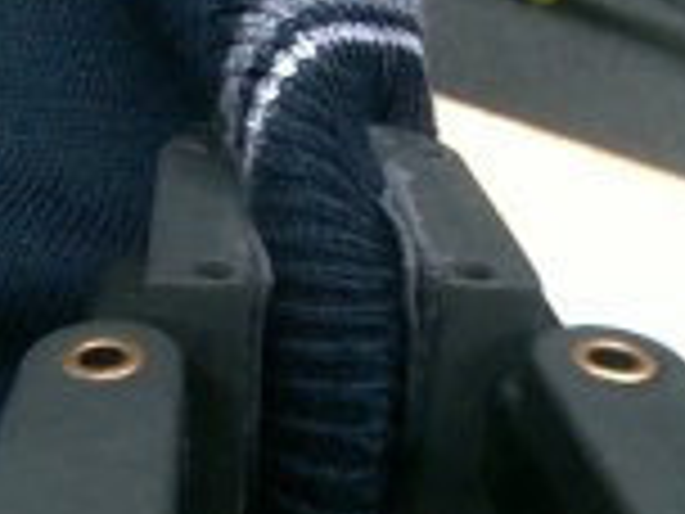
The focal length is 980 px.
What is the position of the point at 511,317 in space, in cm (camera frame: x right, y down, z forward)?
(1.4, 0.5, 8.5)

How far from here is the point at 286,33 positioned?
0.101 m

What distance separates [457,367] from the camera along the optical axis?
0.085 metres

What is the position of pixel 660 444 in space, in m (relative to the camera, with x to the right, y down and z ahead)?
(0.020, 0.012, 0.067)

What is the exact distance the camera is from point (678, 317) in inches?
13.64

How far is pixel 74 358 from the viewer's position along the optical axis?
7.3 centimetres

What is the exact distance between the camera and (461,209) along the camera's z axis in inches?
3.72

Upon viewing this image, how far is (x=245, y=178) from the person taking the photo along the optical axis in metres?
0.096

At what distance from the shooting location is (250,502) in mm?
87

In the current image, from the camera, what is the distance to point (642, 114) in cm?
158.3

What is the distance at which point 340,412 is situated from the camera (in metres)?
0.087

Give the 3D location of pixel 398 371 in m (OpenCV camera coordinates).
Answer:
(0.005, 0.010, 0.089)
